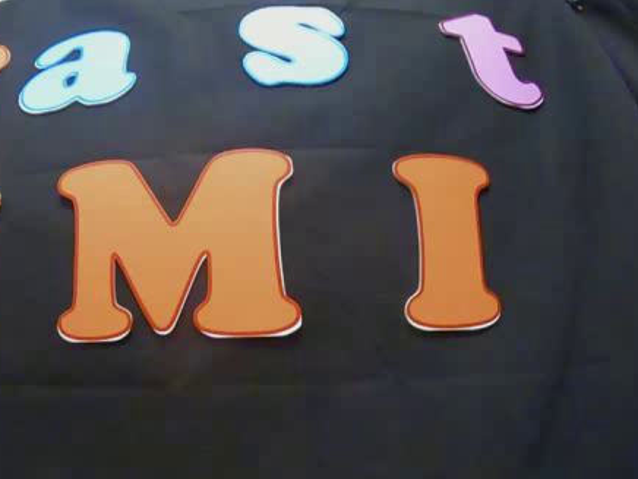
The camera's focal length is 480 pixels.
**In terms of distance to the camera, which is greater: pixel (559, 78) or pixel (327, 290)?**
pixel (559, 78)

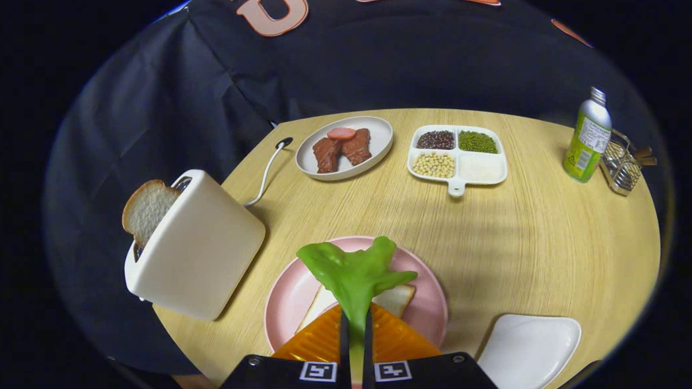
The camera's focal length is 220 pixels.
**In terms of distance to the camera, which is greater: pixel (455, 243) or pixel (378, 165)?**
pixel (378, 165)

